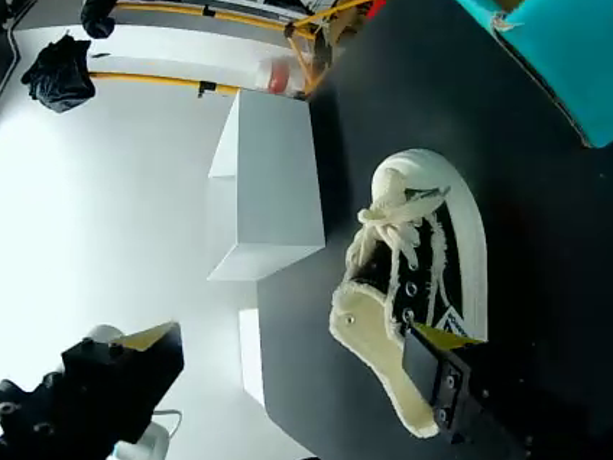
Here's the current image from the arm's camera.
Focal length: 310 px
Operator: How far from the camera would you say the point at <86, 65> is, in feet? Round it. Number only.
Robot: 3
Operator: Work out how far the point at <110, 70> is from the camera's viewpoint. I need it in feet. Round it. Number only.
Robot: 5
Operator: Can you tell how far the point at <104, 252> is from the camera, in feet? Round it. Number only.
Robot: 4
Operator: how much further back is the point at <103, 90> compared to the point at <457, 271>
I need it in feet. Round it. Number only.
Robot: 4
